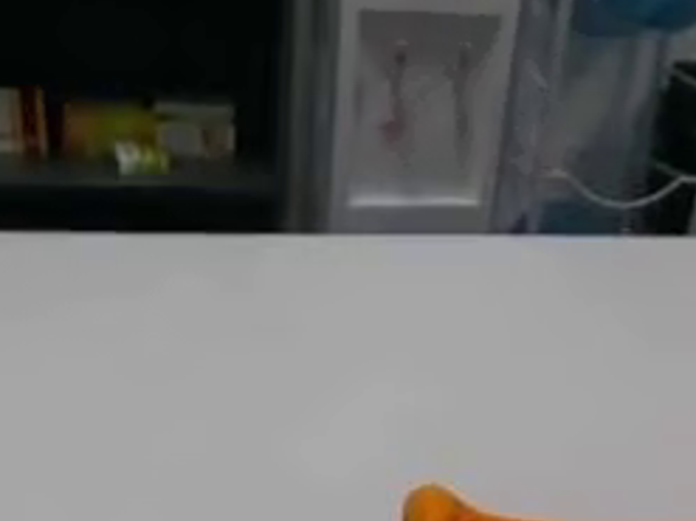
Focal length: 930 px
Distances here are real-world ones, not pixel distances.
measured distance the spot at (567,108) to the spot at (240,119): 70.1 centimeters.
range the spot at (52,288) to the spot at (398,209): 117.7 centimeters.
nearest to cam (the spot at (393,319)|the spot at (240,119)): The spot at (393,319).
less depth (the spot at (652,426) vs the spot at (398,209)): The spot at (652,426).
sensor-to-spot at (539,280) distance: 53.3 centimeters.
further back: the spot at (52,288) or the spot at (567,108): The spot at (567,108).
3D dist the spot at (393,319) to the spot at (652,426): 14.3 centimeters.
